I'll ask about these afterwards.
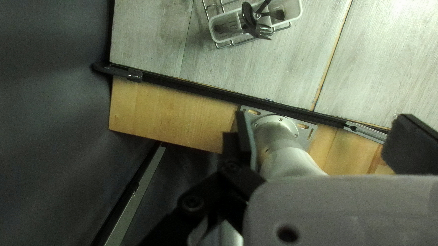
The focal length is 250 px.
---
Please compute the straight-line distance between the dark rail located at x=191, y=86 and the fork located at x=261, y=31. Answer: That's roughly 208mm.
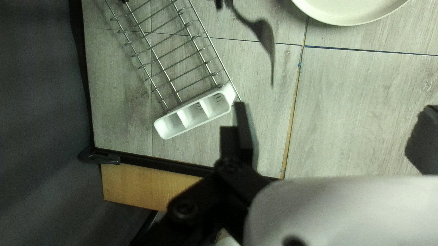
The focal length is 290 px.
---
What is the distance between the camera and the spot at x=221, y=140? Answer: 127mm, roughly.
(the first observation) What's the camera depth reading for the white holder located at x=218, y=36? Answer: About 446mm.
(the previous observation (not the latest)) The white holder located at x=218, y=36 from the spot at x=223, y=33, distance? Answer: Best guess: 12mm.
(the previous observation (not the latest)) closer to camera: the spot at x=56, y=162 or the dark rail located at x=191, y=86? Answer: The nearer one is the spot at x=56, y=162.
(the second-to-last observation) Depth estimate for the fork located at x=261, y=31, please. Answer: Roughly 395mm.
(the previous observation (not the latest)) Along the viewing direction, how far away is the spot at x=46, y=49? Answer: 365mm, roughly.
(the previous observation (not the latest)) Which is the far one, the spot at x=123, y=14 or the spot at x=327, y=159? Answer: Farther: the spot at x=327, y=159
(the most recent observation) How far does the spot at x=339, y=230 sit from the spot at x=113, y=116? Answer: Approximately 678mm.
